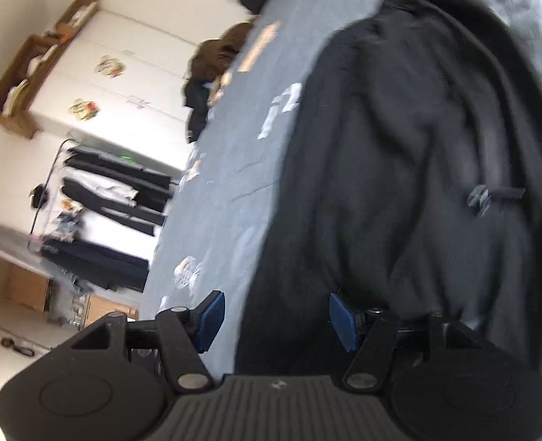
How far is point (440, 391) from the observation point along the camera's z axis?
4.7cm

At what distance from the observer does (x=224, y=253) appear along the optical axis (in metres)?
0.396

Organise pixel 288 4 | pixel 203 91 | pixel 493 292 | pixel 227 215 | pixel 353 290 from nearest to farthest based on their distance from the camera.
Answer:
pixel 493 292 < pixel 353 290 < pixel 227 215 < pixel 288 4 < pixel 203 91

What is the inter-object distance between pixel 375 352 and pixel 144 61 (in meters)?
2.644

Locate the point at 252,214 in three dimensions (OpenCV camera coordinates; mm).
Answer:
(-24, -7, 360)

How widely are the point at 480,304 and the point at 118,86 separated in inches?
99.71

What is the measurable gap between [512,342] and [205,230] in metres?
0.490

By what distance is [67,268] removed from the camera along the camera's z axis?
176.4cm

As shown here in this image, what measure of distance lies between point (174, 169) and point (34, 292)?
9.909 feet

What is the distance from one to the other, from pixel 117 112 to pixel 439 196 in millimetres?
2384

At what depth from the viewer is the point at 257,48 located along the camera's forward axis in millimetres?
806

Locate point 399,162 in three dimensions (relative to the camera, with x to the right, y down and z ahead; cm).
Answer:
(7.3, -3.3, 15.1)

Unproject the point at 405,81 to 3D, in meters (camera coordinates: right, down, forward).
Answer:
(0.086, -0.091, 0.157)

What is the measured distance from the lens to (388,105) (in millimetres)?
163

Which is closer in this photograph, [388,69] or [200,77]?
[388,69]

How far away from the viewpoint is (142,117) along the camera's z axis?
2.038 metres

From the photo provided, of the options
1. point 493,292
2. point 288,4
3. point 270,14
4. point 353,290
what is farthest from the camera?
point 270,14

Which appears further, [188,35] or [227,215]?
[188,35]

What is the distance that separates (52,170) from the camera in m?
1.949

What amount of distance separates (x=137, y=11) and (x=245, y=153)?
96.82 inches

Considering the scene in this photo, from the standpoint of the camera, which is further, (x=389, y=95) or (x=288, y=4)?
(x=288, y=4)

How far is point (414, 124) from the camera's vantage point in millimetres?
145

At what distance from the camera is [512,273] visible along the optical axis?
0.086 meters
